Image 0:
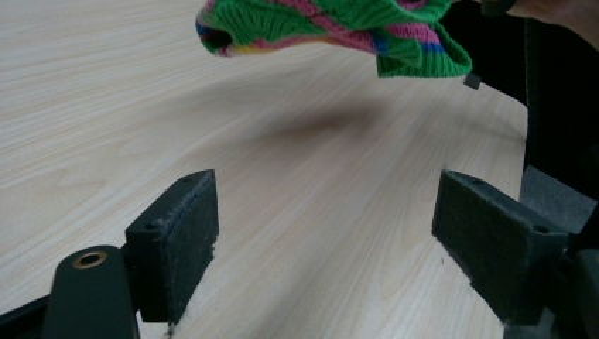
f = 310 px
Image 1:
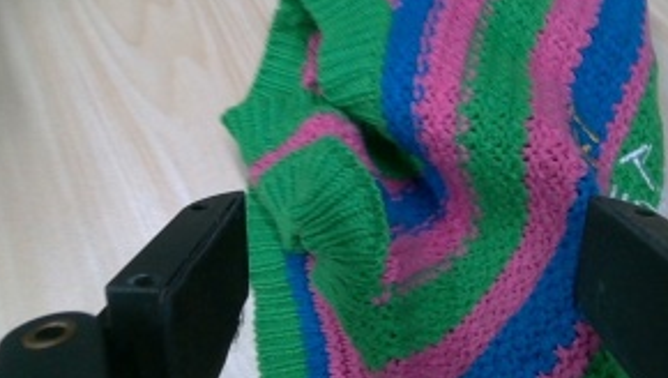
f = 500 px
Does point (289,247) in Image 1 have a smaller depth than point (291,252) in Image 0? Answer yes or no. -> Yes
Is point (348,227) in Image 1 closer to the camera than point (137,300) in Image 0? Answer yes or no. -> No
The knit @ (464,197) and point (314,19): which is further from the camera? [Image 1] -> point (314,19)
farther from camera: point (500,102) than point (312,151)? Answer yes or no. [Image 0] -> Yes
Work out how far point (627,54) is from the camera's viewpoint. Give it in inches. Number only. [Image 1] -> 5.4
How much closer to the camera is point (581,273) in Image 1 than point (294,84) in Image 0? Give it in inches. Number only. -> 8.8
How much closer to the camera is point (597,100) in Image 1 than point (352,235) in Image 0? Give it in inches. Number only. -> 2.7
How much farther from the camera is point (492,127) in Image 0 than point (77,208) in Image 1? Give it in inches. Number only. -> 5.8
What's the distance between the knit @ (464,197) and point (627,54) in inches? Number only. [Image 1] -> 2.5
